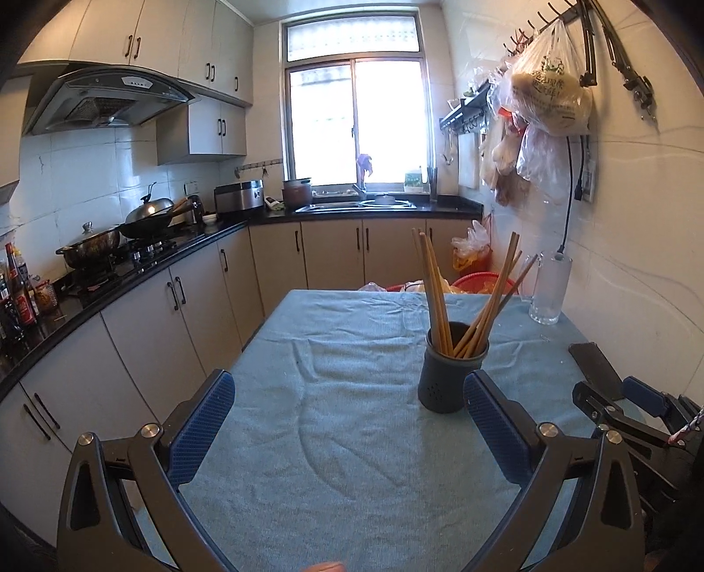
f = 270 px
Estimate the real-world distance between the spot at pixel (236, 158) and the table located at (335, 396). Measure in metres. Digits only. 2.205
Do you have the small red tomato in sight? no
